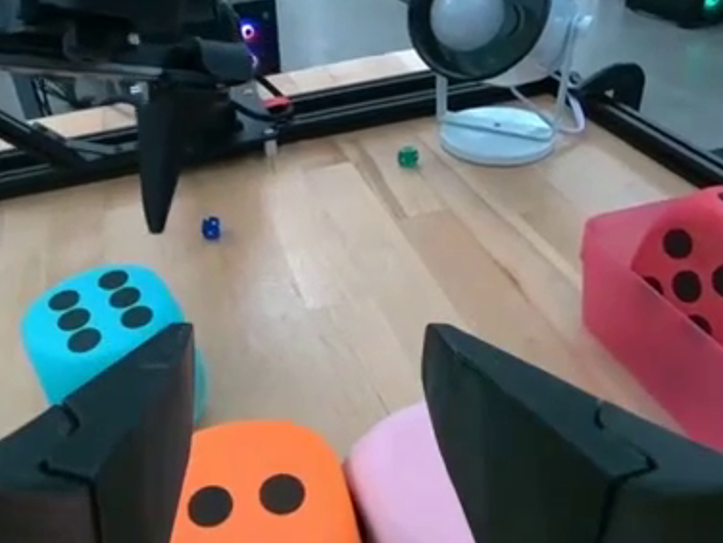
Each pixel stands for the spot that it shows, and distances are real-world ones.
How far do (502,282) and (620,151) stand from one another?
0.224 m

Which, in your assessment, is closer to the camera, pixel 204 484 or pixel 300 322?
pixel 204 484

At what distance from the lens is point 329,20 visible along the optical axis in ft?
10.985

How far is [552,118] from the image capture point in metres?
0.620

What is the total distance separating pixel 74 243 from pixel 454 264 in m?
0.308

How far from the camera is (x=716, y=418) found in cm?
33.4

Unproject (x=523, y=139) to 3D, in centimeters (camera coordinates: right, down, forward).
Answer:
(14.5, -12.1, 59.4)

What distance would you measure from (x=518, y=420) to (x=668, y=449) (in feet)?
0.053

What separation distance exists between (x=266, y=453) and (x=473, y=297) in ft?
0.758

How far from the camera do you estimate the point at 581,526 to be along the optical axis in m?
0.070

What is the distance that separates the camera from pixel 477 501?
93mm

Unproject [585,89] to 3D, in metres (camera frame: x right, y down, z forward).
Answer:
(0.214, -0.177, 0.640)

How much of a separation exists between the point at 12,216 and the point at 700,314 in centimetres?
52.6

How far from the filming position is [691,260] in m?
0.355

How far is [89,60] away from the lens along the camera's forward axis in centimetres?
26.4

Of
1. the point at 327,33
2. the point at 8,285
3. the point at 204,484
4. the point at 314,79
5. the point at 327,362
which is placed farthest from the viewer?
the point at 327,33

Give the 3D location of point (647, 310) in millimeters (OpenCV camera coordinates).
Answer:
(148, 20, 359)

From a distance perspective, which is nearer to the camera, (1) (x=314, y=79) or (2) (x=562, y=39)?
(2) (x=562, y=39)

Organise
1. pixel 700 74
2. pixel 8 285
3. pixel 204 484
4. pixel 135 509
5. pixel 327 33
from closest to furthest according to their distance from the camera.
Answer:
pixel 135 509, pixel 204 484, pixel 8 285, pixel 700 74, pixel 327 33

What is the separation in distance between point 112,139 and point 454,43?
0.346 m

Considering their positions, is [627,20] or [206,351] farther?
[627,20]

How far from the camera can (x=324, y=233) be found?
50.3cm

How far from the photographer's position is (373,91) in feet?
2.227
